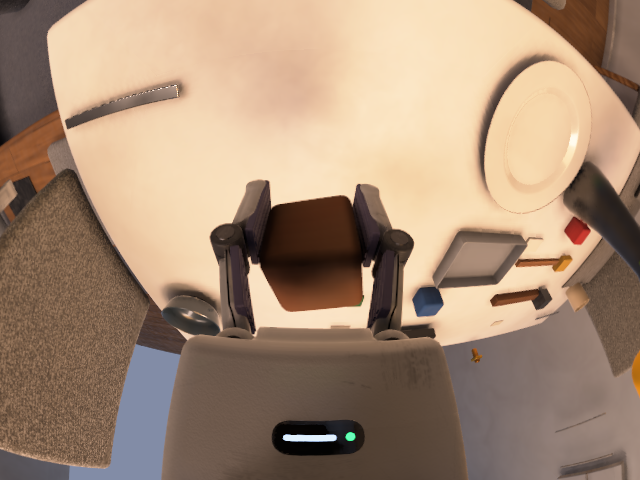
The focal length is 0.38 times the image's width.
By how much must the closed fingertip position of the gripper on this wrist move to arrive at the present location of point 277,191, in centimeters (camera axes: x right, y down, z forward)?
(-5.2, -4.8, 17.7)

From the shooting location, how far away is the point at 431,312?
0.460m

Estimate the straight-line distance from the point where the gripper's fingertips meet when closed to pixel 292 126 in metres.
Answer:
0.163

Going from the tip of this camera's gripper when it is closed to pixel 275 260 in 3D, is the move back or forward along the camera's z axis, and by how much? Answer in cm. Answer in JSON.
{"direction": "back", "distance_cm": 2.4}

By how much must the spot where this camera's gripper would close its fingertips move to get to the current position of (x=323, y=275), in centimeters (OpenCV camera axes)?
(0.6, 3.3, -2.0)

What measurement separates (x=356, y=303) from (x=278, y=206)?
0.072 meters

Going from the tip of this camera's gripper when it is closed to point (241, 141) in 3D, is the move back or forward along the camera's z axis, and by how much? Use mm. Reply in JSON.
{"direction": "forward", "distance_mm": 125}

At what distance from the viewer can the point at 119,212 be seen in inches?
12.56

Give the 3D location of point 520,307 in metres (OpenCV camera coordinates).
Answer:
(0.703, 0.237, 0.624)

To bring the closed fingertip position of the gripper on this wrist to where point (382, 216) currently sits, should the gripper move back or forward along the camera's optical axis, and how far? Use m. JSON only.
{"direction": "back", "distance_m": 0.020}

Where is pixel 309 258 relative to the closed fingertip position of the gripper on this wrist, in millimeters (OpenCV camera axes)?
(0, 25, -26)

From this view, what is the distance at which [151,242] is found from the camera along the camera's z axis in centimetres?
37.1

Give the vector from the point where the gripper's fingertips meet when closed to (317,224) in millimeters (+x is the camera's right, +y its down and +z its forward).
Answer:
(3, 8, -13)

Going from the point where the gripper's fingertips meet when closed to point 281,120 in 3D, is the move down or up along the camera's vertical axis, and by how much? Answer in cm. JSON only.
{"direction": "up", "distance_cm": 11.7}

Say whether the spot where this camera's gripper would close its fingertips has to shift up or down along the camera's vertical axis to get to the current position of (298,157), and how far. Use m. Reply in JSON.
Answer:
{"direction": "up", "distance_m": 0.083}

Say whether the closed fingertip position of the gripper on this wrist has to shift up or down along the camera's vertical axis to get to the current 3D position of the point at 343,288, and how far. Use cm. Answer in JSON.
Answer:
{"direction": "down", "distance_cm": 4.1}

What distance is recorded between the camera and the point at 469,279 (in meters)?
0.450

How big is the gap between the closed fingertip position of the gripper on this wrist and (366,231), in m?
0.035

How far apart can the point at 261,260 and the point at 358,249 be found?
0.150 feet

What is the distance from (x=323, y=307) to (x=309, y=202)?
0.200 feet
